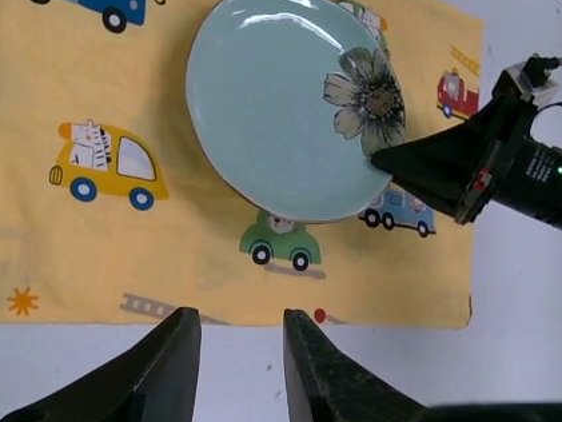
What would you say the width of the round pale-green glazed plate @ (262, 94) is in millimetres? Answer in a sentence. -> For the round pale-green glazed plate @ (262, 94), the width is 197 millimeters.
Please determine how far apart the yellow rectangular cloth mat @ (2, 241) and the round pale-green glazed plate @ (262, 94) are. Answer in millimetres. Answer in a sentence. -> The round pale-green glazed plate @ (262, 94) lies at a distance from the yellow rectangular cloth mat @ (2, 241) of about 227 millimeters.
